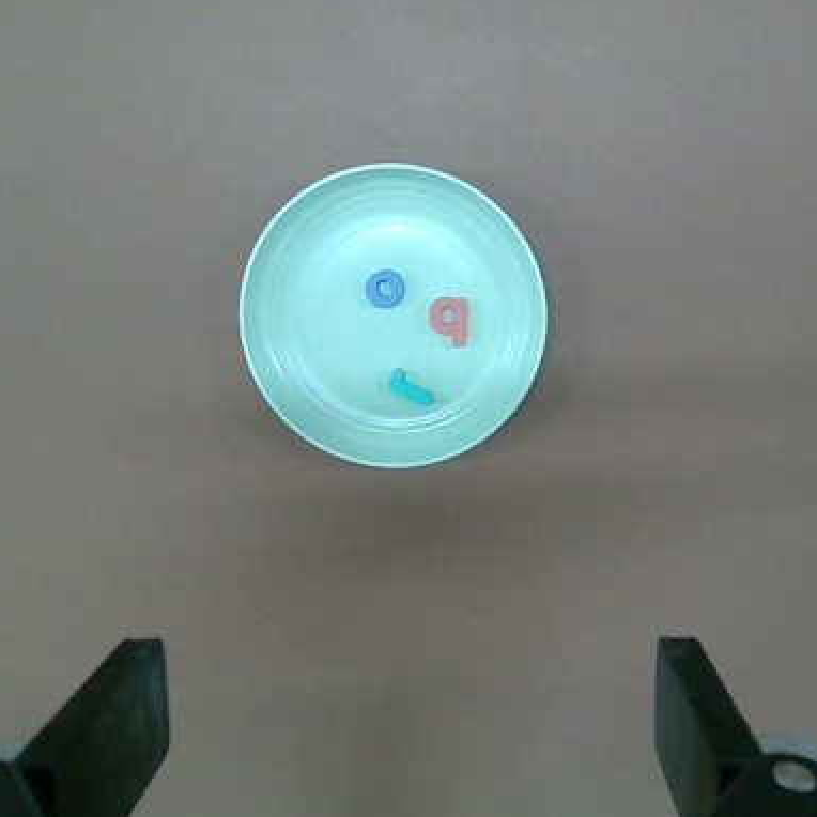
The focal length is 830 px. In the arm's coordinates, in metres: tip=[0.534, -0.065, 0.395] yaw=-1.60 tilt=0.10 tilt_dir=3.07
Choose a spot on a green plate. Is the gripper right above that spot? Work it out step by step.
Green plate: at (287, 247)
Going straight down, the gripper lands at: (453, 325)
Error right in the image ~ -0.105 m
Error up in the image ~ 0.054 m
Image right, in the arm's axes = (cos(yaw), sin(yaw)) = (cos(-1.60), sin(-1.60)) = (-0.029, -1.000)
Image up, in the arm's axes = (-sin(yaw), cos(yaw)) = (1.000, -0.029)
Move = error right * image right + error up * image up = -0.105 * (-0.029, -1.000) + 0.054 * (1.000, -0.029) = (0.057, 0.103) m
New position = tip + move = (0.534, -0.065) + (0.057, 0.103) = (0.591, 0.038) m
Distance to move = sqrt(0.057**2 + 0.103**2) = 0.118 m
Lined up (within 0.02 m)? 0.118 >= 0.02, so no
